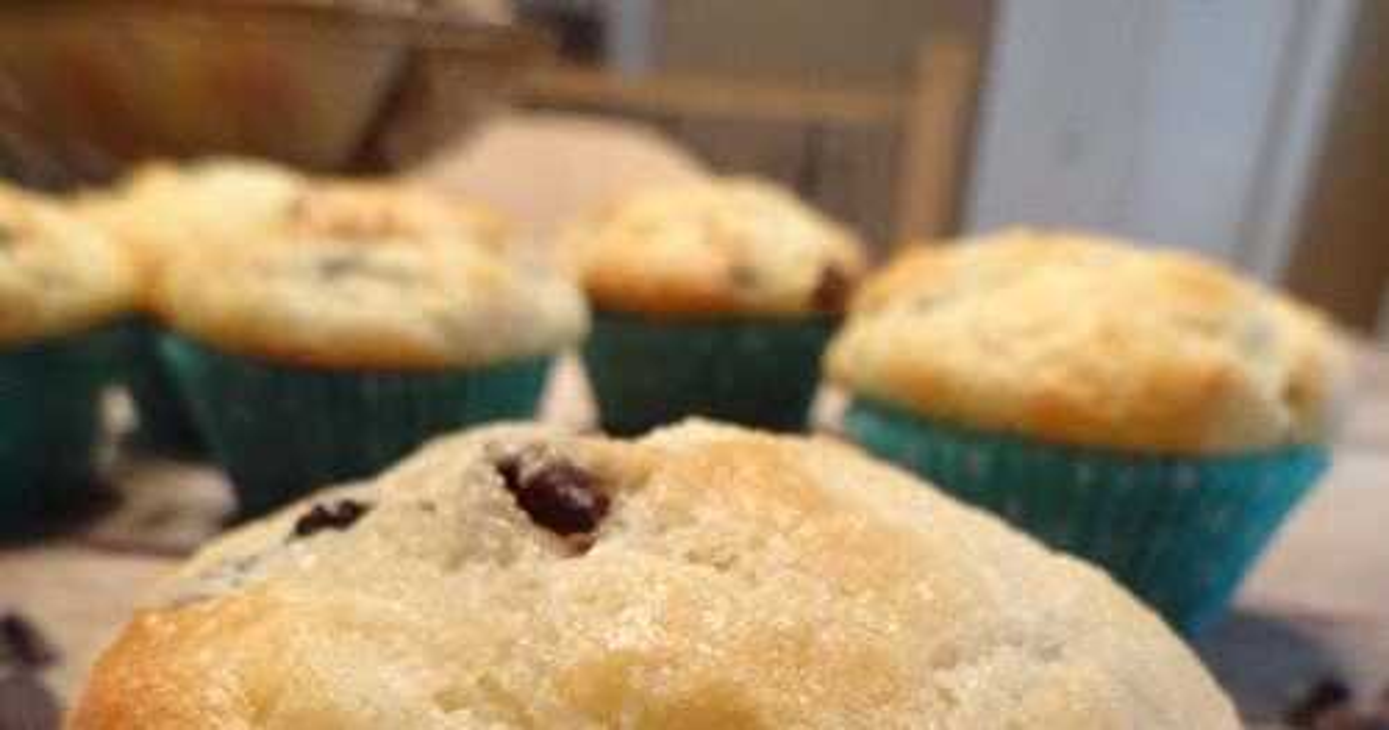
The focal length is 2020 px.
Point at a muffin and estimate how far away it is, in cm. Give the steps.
Location: (1095, 398)
Opposite edges: (851, 320), (1318, 470)
Span in pixels = sqrt((1318 - 851)^2 + (470 - 320)^2) = 490 px
Actual span ≈ 6.3 cm
Distance = focal length * actual span / span in pixels = 2020 * 6.3 / 490 = 26.0 cm
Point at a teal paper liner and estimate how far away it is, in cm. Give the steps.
Location: (1112, 501)
Opposite edges: (845, 428), (1268, 539)
Span in pixels = sqrt((1268 - 845)^2 + (539 - 428)^2) = 437 px
Actual span ≈ 5.7 cm
Distance = focal length * actual span / span in pixels = 2020 * 5.7 / 437 = 26.3 cm
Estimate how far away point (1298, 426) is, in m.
0.262
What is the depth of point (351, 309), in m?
0.273
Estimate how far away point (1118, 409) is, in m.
0.252
